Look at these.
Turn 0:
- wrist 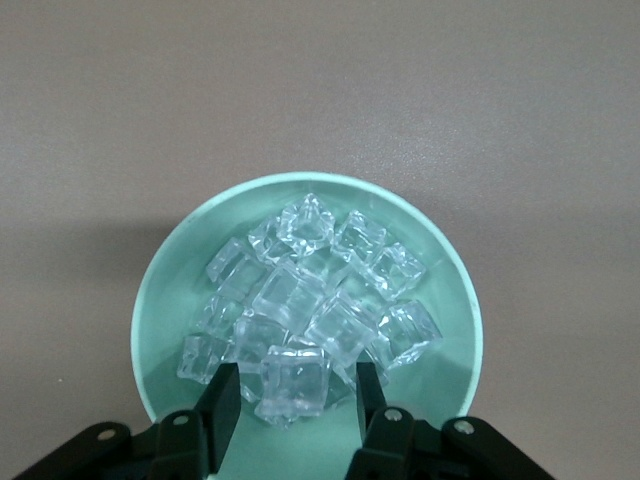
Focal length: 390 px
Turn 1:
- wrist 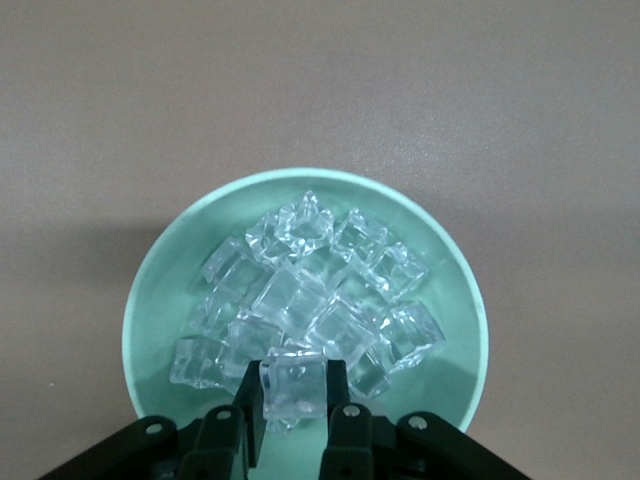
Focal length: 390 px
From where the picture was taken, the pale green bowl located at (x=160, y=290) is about 15 cm away.
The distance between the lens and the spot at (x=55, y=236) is 19 cm.
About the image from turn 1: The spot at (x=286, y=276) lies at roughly 16 cm from the camera.
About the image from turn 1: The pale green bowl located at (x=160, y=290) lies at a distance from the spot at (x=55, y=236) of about 8 cm.
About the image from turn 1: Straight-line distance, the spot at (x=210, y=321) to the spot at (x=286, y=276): 4 cm.
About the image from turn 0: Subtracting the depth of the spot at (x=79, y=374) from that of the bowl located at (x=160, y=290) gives -5 cm.
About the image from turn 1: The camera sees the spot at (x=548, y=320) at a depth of 19 cm.
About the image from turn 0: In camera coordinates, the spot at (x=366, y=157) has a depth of 19 cm.
